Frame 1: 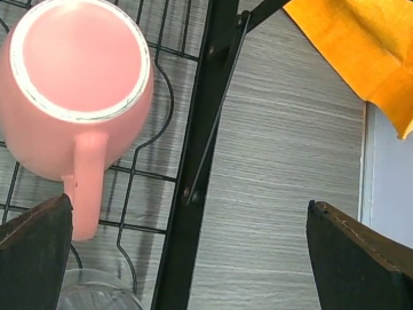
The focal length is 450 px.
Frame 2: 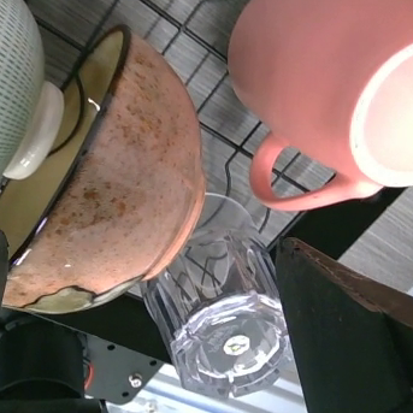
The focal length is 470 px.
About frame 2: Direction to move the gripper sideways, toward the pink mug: right.
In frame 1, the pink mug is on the left.
